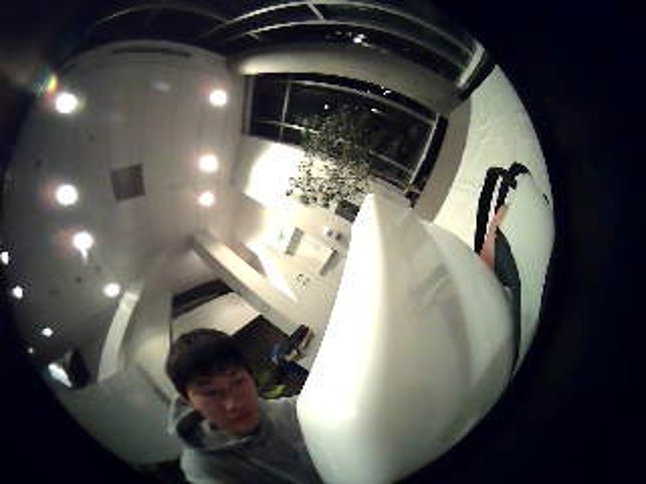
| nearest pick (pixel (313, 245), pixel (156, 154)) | Pixel (156, 154). |
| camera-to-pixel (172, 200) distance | 2.77m. |
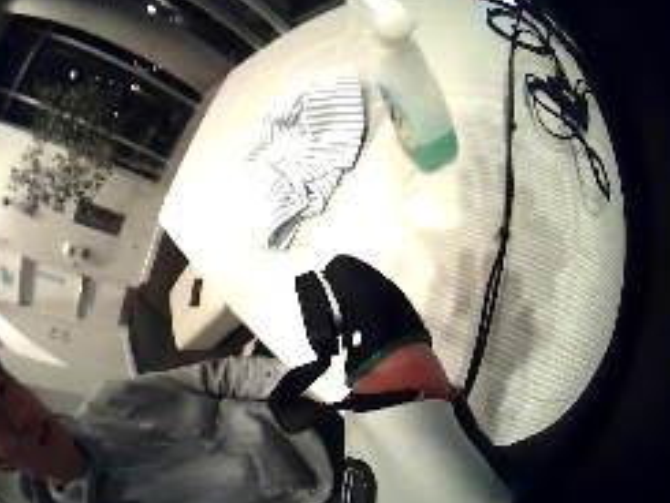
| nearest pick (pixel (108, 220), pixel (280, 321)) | Pixel (280, 321). |
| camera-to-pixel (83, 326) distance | 1.44m. |
